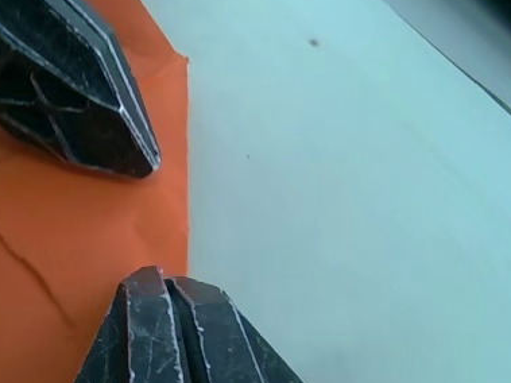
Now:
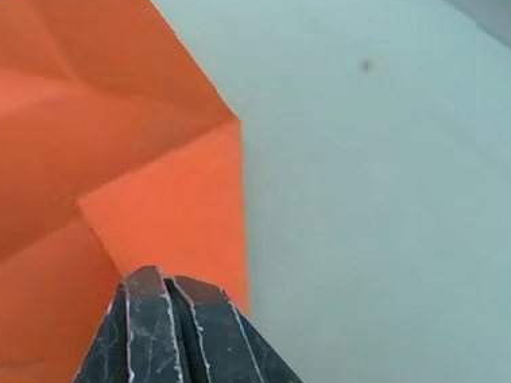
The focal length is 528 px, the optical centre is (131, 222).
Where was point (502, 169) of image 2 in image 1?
[436, 156]
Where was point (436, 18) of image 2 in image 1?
[376, 13]
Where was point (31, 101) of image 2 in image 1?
out of view
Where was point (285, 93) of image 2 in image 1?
[236, 51]
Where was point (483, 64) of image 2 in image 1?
[417, 60]
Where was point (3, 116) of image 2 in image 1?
out of view
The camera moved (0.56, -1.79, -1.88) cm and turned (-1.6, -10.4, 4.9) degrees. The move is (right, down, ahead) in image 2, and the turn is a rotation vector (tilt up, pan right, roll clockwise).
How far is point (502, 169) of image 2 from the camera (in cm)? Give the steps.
Same point in image 1: (436, 156)
Lens distortion: too large to triangulate
Depth by eye ≈ 16.3 cm
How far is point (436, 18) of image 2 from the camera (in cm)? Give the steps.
Same point in image 1: (376, 13)
Lens distortion: too large to triangulate
Depth by eye ≈ 20.1 cm
